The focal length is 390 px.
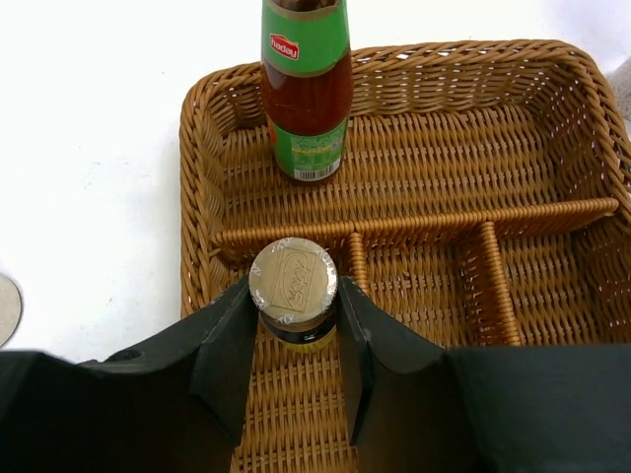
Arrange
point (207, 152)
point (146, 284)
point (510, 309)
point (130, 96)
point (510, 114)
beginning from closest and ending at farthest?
point (510, 309) < point (207, 152) < point (146, 284) < point (510, 114) < point (130, 96)

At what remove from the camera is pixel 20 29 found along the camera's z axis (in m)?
0.352

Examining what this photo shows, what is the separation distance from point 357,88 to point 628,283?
226mm

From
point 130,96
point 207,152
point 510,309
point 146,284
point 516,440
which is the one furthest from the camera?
point 130,96

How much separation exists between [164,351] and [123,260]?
0.246 meters

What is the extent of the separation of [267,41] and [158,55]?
22.2 centimetres

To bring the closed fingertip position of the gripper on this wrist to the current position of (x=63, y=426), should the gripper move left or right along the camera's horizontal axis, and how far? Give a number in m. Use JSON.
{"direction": "left", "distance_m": 0.021}

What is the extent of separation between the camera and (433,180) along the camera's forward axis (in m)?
0.302

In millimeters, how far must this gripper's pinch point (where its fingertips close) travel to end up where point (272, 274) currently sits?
24

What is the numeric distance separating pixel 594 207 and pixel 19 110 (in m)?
0.449

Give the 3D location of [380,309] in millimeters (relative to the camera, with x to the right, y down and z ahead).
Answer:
(19, 18, 104)

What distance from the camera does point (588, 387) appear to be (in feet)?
0.101

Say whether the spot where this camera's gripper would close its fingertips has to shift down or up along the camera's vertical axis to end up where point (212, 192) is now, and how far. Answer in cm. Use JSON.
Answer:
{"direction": "up", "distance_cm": 5.0}

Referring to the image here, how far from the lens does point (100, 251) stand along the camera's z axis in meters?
0.296

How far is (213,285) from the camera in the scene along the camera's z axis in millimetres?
241

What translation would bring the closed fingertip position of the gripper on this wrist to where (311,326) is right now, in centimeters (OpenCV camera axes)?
(0.6, 1.1, -2.2)

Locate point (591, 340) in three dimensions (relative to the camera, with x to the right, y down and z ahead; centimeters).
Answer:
(20.0, 7.0, 26.9)

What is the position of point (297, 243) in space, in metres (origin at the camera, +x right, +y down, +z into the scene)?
(-0.004, 0.001, 0.131)

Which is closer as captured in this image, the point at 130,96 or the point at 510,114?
the point at 510,114

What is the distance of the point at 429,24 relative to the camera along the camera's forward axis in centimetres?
35.3

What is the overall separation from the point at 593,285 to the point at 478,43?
0.628ft

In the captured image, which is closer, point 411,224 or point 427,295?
point 411,224

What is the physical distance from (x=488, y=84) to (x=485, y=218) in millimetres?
124

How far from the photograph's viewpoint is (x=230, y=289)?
0.126 m

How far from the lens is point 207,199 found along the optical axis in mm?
251

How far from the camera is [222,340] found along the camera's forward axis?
3.60 inches

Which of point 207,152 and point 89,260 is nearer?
point 207,152
